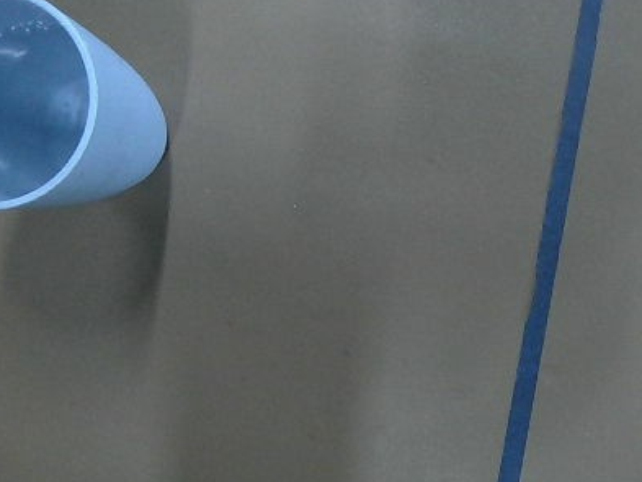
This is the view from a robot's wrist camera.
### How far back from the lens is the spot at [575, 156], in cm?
That's 34.3 centimeters.

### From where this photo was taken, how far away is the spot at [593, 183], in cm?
It's roughly 34.2 centimeters from the lens.

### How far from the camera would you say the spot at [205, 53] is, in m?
Somewhere near 0.368 meters.

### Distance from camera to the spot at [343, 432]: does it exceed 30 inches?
no

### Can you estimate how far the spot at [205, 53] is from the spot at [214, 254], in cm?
Roughly 9.7 centimeters.

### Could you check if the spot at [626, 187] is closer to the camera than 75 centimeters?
yes

